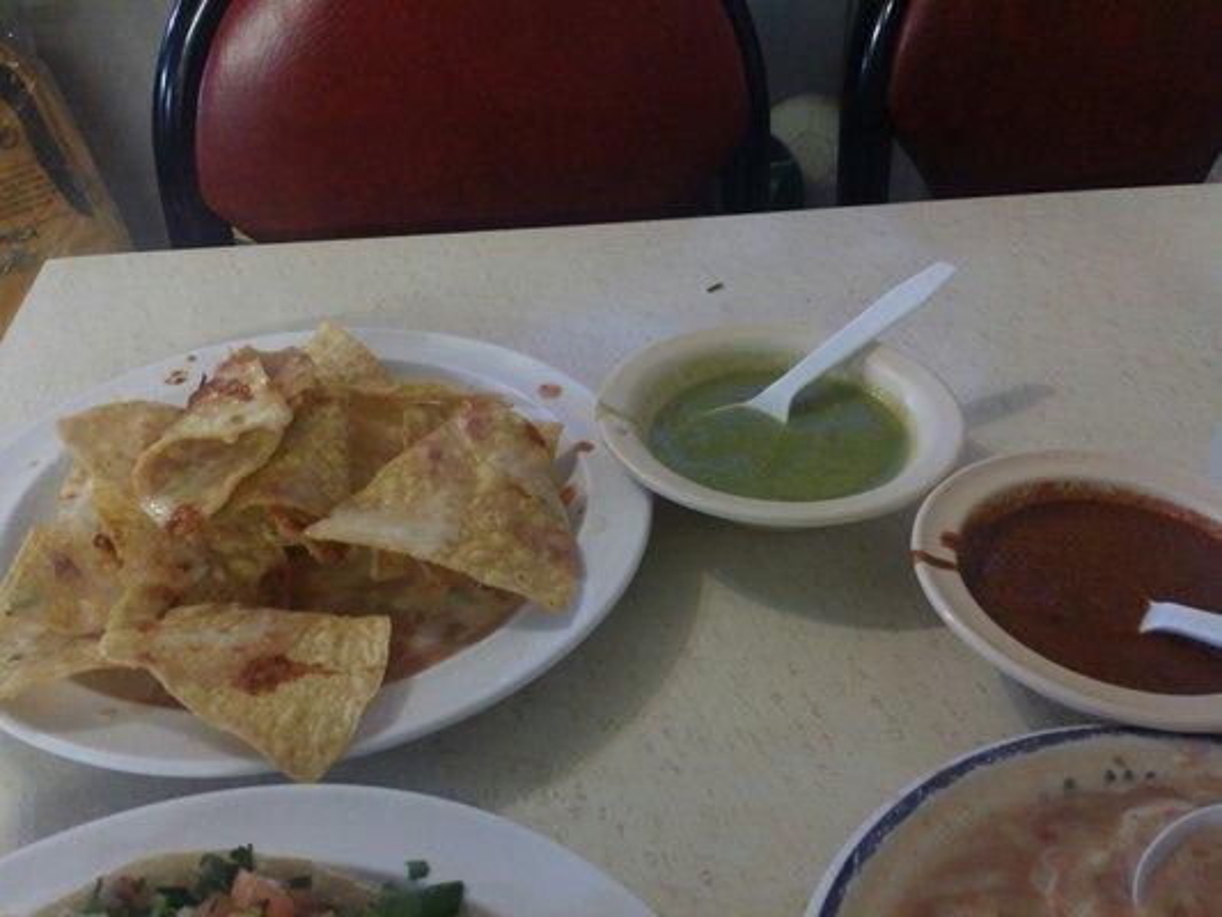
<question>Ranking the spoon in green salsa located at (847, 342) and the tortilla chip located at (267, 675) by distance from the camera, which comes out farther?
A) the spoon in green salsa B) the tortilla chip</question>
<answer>A</answer>
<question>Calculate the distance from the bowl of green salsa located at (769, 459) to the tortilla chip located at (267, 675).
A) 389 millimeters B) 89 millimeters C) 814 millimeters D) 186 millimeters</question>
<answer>D</answer>
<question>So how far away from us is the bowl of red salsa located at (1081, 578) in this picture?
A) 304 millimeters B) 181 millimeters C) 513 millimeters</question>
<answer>C</answer>
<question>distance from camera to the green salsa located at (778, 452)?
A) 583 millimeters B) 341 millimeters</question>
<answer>A</answer>
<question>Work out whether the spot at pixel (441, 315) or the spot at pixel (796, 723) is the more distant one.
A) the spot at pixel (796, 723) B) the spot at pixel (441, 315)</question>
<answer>B</answer>
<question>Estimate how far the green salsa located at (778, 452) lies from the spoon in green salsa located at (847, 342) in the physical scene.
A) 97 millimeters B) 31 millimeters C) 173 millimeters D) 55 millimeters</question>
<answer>D</answer>
